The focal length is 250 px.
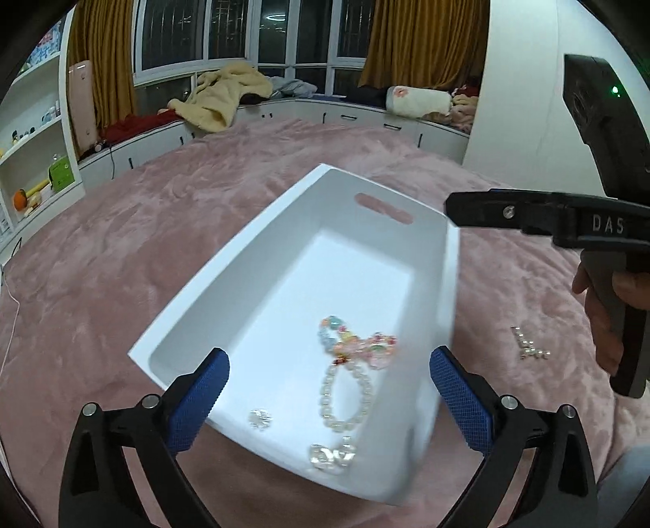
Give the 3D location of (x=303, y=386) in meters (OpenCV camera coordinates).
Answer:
(-0.023, 0.100, 0.221)

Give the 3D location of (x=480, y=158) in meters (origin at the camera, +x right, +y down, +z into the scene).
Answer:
(0.823, -0.657, 1.044)

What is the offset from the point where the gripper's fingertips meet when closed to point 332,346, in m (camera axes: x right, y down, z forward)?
(0.006, 0.033, 0.119)

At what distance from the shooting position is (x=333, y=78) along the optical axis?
1957 millimetres

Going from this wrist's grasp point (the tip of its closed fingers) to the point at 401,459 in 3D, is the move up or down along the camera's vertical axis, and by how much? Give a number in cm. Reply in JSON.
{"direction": "down", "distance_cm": 6.5}

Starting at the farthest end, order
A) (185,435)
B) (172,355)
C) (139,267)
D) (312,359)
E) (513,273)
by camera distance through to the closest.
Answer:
(513,273) → (139,267) → (312,359) → (172,355) → (185,435)

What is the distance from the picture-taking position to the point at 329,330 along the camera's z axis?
0.262m

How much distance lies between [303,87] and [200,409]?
2328mm

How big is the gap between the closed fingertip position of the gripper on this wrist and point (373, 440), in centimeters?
11.2

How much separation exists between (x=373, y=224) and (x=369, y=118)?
1.676 meters

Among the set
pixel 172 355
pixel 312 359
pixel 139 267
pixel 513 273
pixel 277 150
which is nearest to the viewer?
pixel 172 355

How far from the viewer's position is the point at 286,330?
0.839 feet

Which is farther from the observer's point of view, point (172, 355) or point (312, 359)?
point (312, 359)

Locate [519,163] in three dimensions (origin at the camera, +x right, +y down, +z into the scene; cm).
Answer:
(101.8, -61.9, 92.4)

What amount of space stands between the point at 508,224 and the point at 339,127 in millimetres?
848

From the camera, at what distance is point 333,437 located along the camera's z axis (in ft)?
0.631

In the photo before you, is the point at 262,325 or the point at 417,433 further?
the point at 262,325

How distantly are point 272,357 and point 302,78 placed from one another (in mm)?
2993

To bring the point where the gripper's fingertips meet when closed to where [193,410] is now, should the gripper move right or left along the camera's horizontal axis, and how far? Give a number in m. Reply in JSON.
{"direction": "left", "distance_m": 0.049}

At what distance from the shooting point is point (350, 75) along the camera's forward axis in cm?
186.7

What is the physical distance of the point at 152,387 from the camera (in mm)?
181

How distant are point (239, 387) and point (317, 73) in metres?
2.918

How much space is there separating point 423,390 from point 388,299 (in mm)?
169

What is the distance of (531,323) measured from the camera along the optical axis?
0.287 metres

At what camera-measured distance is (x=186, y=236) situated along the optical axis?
12.28 inches

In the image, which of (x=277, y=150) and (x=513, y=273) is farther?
(x=277, y=150)

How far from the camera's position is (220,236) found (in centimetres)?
31.6
